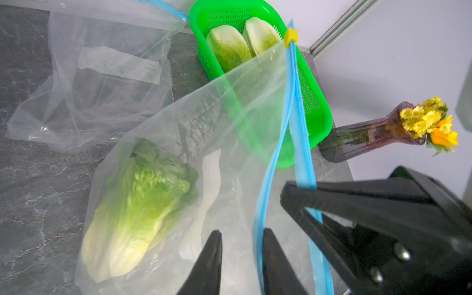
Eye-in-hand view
Can you see if the green basket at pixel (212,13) is left of the fingertips? Answer yes or no.
=> yes
Given the gripper's current pointing direction, how far ahead of the fingertips is the green basket? Roughly is fine.
=> 39 centimeters
Check the wrist cam and decide if the hand goes up or down to aim at the green basket.
=> up
